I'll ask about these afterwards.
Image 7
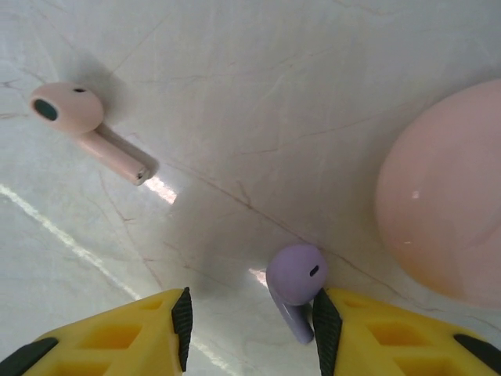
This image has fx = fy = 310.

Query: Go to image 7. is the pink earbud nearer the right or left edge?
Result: left
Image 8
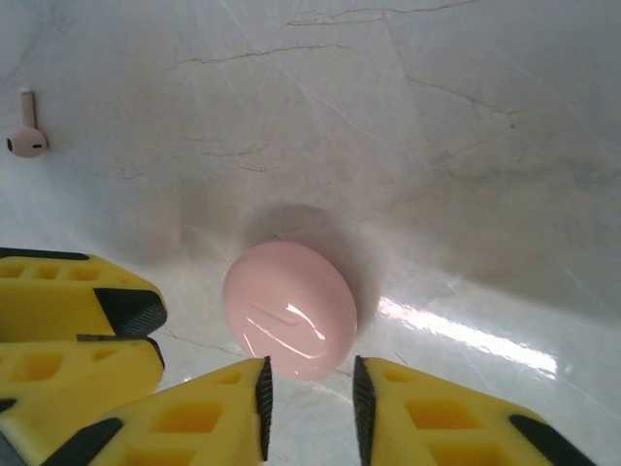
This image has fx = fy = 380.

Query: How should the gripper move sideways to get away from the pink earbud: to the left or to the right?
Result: right
